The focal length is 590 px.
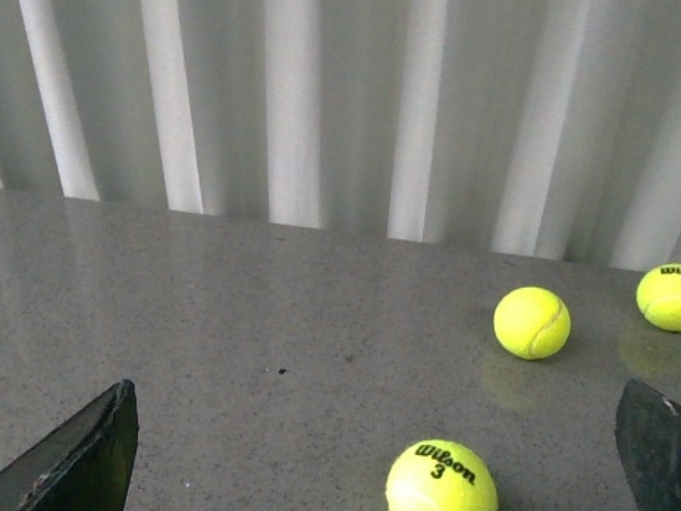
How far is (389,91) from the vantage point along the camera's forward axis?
2.190 ft

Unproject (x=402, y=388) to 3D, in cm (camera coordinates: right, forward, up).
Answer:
(5.4, 50.5, -11.5)

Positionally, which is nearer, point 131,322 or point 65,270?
point 131,322

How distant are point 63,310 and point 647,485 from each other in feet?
1.930

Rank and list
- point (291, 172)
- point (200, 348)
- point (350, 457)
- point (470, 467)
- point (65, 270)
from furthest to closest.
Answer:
point (291, 172), point (65, 270), point (200, 348), point (350, 457), point (470, 467)

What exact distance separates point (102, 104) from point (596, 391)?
0.652 m

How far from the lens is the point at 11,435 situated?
0.431 metres

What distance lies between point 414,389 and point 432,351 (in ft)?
0.191

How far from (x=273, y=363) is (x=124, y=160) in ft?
1.338

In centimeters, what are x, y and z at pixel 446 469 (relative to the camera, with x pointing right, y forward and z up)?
(6.6, 35.8, -13.2)

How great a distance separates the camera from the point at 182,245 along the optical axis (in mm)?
713

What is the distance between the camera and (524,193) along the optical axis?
2.282 ft

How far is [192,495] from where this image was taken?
15.52 inches

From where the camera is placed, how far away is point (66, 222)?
752 millimetres

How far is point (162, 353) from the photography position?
0.527 m

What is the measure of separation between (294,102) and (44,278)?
1.127ft

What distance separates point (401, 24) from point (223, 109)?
0.766 ft

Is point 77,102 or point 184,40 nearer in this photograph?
point 184,40

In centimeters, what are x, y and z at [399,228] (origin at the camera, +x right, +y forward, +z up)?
(7.5, 74.8, 3.4)

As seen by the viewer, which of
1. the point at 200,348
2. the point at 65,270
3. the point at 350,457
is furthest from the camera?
the point at 65,270

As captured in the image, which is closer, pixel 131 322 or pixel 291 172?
pixel 131 322

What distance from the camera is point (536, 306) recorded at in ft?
1.745

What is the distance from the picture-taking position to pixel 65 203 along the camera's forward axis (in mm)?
802
